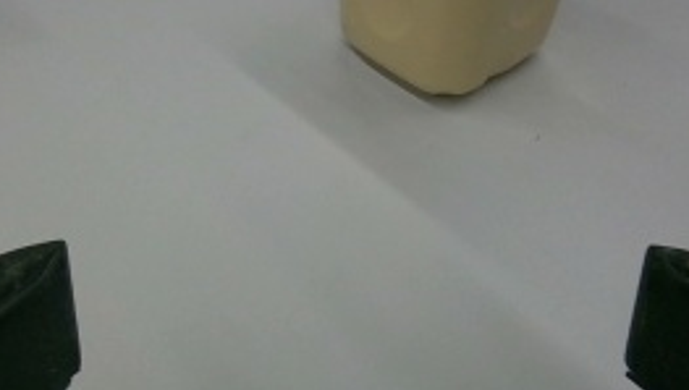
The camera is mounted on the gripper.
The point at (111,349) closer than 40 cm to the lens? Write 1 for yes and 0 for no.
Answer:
1
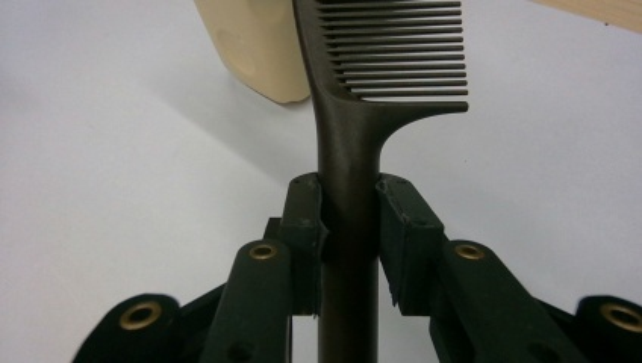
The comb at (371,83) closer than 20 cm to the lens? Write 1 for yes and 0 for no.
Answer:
1
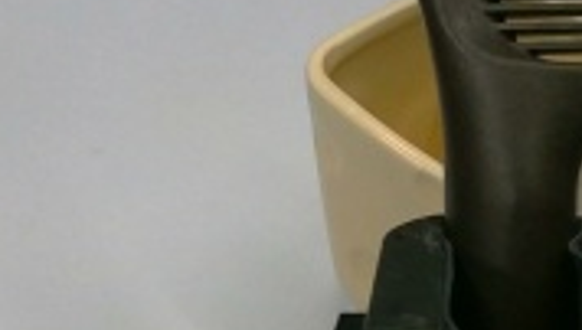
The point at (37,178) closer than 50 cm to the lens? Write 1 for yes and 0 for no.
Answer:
1
